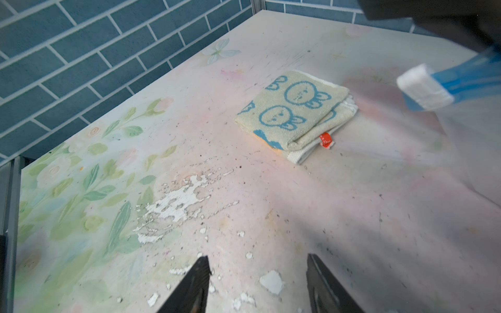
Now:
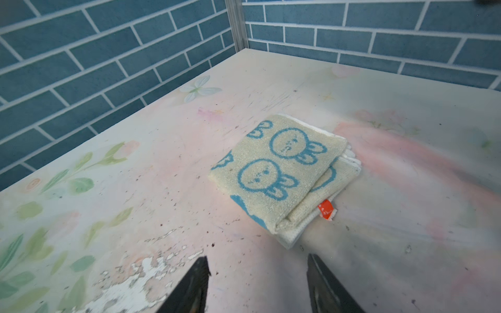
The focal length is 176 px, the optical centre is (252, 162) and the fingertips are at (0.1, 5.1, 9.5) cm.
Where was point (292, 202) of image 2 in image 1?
[300, 130]
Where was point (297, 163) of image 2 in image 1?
[306, 108]
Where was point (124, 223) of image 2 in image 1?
[172, 155]
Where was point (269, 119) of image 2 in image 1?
[284, 74]
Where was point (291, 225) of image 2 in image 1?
[298, 146]
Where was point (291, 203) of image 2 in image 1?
[299, 132]
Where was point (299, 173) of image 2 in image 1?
[307, 114]
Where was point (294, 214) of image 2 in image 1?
[301, 139]
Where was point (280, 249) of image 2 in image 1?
[290, 167]
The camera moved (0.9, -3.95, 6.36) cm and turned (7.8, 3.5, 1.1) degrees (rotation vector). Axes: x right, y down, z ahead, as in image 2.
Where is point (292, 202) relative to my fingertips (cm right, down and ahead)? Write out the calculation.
In image 1: (300, 130)
Lens distortion: small, but non-square pixels can throw off triangulation
Estimated depth ≈ 16.2 cm
Right of the camera ≈ 3.7 cm
Down from the camera ≈ 3.4 cm
Offset = (right, down, depth) − fingertips = (3.7, 3.4, 16.2) − (0.1, 5.1, 9.5) = (3.6, -1.7, 6.7) cm
Between the fingers? no
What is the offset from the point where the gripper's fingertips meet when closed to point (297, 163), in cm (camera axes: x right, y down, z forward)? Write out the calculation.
In image 1: (306, 108)
Lens distortion: small, but non-square pixels can throw off triangulation
Estimated depth ≈ 19.9 cm
Right of the camera = (x − centre x) × depth ÷ focal length = (297 − 252) × 19.9 ÷ 176 = 5.1 cm
Down from the camera = (y − centre y) × depth ÷ focal length = (163 − 162) × 19.9 ÷ 176 = 0.1 cm
Offset = (right, down, depth) − fingertips = (5.1, 0.1, 19.9) − (0.1, 5.1, 9.5) = (5.0, -5.0, 10.4) cm
Between the fingers? no
